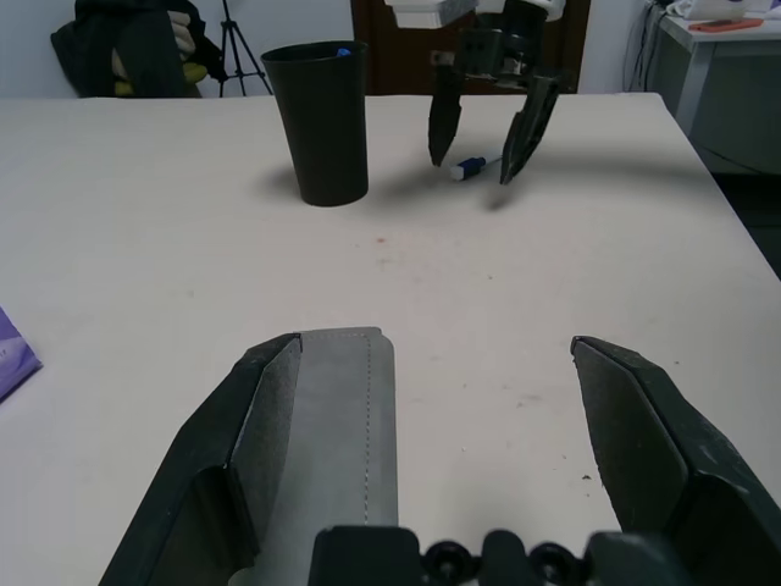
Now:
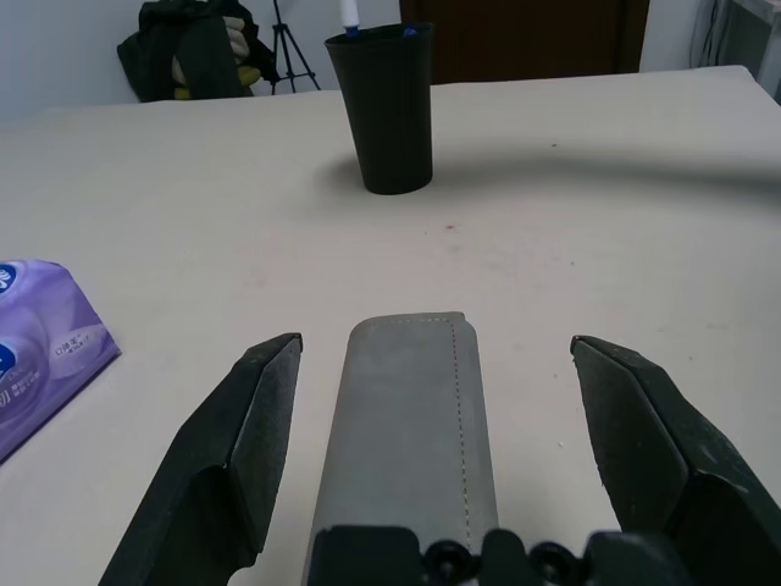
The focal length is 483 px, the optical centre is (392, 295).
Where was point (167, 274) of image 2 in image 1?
[96, 283]
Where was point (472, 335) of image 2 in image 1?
[389, 349]
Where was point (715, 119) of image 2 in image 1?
[630, 142]
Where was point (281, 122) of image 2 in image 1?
[222, 127]
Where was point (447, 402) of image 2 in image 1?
[357, 414]
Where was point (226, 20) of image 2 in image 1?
[171, 14]
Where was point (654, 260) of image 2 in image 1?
[563, 277]
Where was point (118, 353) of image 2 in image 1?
[39, 366]
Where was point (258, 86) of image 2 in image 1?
[205, 83]
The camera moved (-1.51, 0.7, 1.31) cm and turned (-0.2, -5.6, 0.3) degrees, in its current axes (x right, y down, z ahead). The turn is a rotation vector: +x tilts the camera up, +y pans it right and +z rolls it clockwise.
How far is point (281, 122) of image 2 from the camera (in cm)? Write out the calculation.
Same point in image 1: (222, 127)
Lens distortion: small
Without the rotation = (222, 127) rotated by (0.2, 5.6, -0.3) degrees = (272, 131)
Parallax in x = 272 - 281 = -9 px, too small to triangulate
Estimated depth ≈ 64.4 cm
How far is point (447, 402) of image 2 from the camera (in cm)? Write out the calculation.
Same point in image 1: (357, 414)
Lens distortion: small
Without the rotation = (357, 414) rotated by (0.2, 5.6, -0.3) degrees = (405, 412)
Parallax in x = 405 - 447 = -42 px
Pixels from centre = 405 - 392 = 13 px
Depth = (focal length · move right - pixels from centre · move ahead) / parallax = (483 · (-1.51) - 13 · 1.31) / (-42) = (-729.33 - 17.03) / (-42) = -746.36 / (-42) = 17.8 cm
